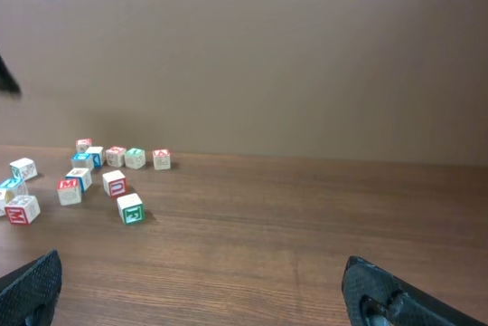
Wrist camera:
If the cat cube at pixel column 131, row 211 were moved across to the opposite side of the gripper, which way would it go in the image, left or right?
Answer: right
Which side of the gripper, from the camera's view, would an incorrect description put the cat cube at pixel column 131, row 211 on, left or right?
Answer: right
